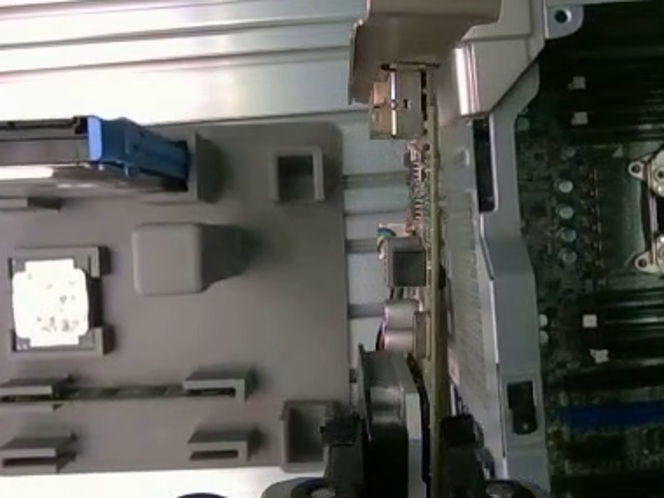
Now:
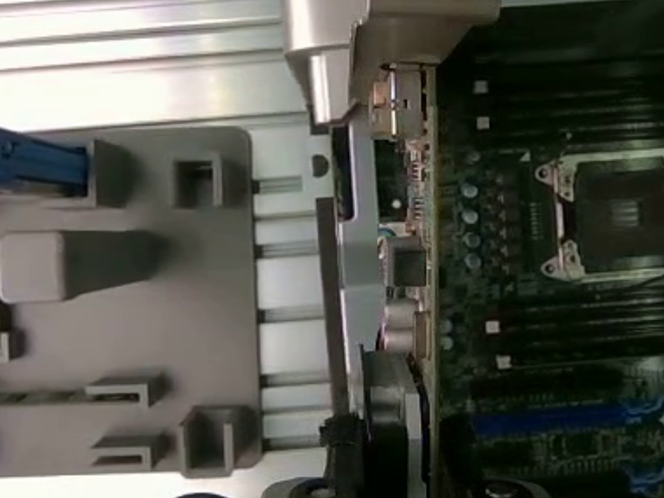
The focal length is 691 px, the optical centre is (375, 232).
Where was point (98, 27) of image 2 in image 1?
[188, 22]
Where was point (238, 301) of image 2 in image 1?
[326, 297]
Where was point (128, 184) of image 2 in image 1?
[220, 179]
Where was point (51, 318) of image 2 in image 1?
[143, 314]
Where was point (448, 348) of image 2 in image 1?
[543, 342]
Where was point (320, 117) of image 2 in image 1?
[464, 110]
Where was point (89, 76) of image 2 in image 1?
[179, 71]
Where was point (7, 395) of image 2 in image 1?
[100, 390]
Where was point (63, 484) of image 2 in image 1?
[153, 480]
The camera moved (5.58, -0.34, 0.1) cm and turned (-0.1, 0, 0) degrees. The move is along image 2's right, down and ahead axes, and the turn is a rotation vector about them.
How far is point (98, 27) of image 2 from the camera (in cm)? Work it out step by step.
Same point in image 1: (188, 22)
Lens distortion: small
Corrected for the turn = (188, 22) rotated by (0.1, 0, 0) degrees = (188, 21)
Disparity in x = 188 − 98 = 90 px
Pixels from centre = 188 − 375 = -187 px
Depth = (focal length × move right − pixels from centre × move ahead) / disparity = (691 × 5.58 − (-187) × 0.1) / 90 = (3855.78 − (-18.7)) / 90 = 3874.48 / 90 = 43.0 cm
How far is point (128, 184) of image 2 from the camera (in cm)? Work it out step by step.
Same point in image 1: (220, 179)
Lens distortion: small
Corrected for the turn = (220, 179) rotated by (0.1, 0, 0) degrees = (220, 178)
Disparity in x = 220 − 128 = 92 px
Pixels from centre = 220 − 375 = -155 px
Depth = (focal length × move right − pixels from centre × move ahead) / disparity = (691 × 5.58 − (-155) × 0.1) / 92 = (3855.78 − (-15.5)) / 92 = 3871.28 / 92 = 42.1 cm
